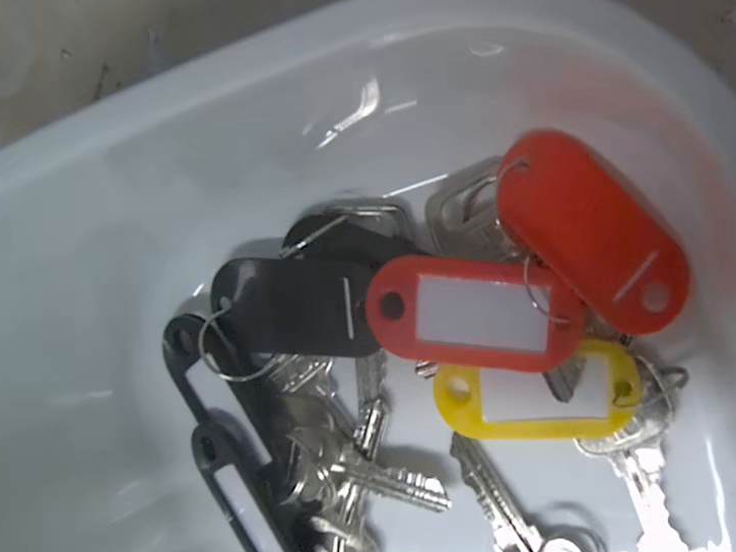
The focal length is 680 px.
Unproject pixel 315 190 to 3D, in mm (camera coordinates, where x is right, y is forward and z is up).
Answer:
(-11, 173, 18)

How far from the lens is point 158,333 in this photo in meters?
0.193

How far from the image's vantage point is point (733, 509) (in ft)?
0.471

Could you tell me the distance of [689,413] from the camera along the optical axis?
5.75 inches

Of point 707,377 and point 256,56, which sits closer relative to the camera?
point 256,56

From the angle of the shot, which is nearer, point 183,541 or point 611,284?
point 611,284

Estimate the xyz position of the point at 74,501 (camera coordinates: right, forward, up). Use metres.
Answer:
(-0.068, 0.171, -0.051)

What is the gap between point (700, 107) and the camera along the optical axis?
83 mm

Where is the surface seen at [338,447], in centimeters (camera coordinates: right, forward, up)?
(-0.6, 17.3, -4.1)

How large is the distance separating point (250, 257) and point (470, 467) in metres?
0.072

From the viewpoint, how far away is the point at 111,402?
0.187 metres

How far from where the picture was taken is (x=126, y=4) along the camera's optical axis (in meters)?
0.188

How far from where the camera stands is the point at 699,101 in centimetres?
8.3

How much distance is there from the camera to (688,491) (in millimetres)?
146

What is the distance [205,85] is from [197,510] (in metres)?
0.124

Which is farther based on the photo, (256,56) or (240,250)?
(240,250)

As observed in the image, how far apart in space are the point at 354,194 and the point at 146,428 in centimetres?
8.3

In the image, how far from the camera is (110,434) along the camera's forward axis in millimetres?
184

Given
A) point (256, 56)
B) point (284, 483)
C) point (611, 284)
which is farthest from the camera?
point (284, 483)

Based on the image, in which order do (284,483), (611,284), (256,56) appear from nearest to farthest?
(256,56)
(611,284)
(284,483)

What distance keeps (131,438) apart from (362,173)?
0.090m

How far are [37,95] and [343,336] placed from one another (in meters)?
0.102

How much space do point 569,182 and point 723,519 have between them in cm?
8.2
